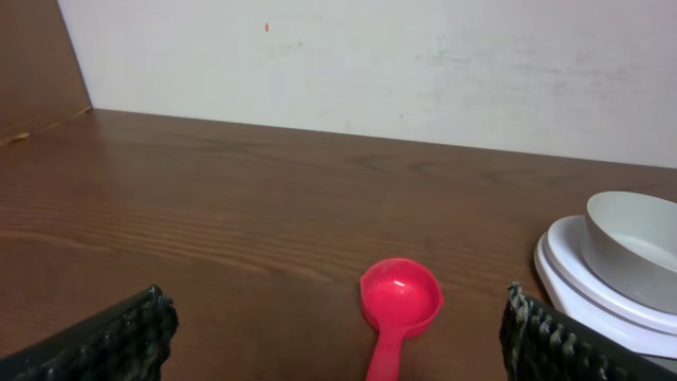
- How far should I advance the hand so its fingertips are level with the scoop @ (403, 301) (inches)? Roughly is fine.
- 6 inches ahead.
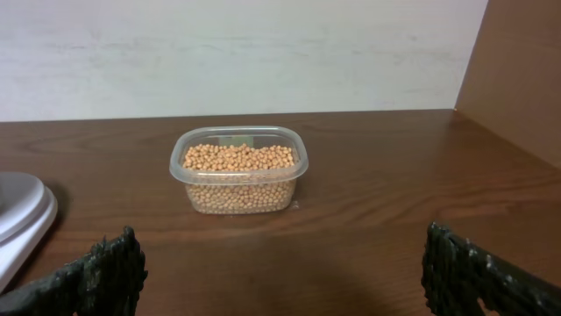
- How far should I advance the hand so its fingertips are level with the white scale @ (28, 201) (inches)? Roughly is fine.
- 7 inches ahead.
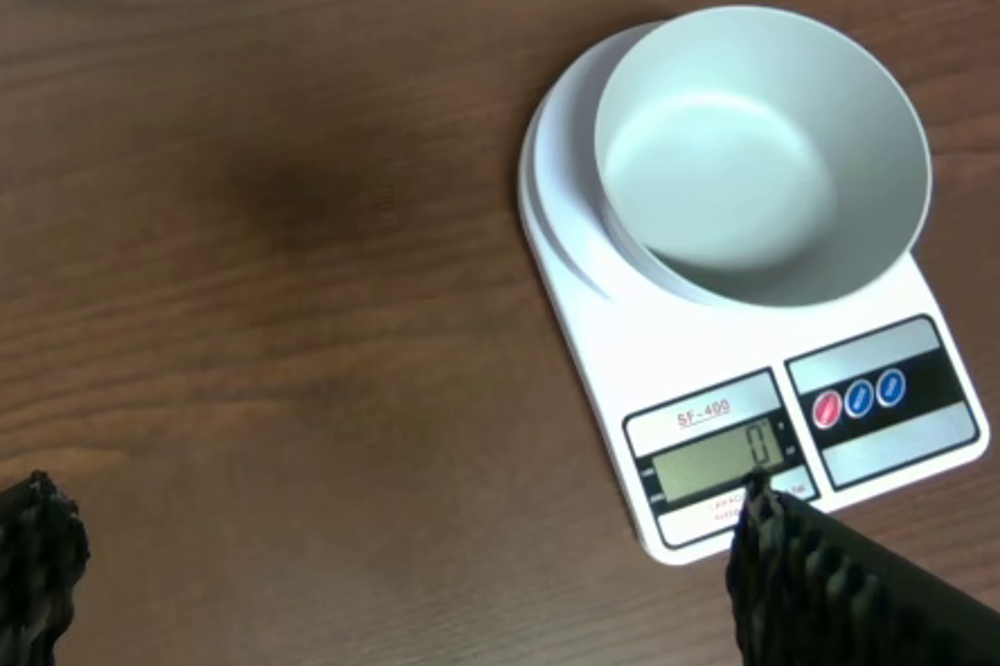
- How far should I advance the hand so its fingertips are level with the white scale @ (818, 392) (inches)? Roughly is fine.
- 7 inches ahead.
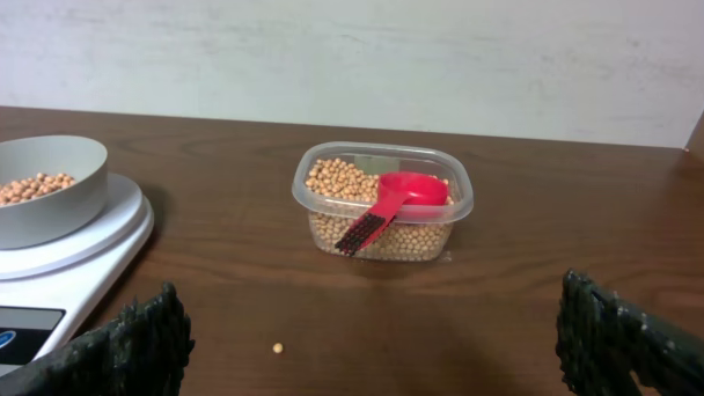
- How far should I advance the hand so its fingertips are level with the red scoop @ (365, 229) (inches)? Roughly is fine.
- 6 inches ahead.
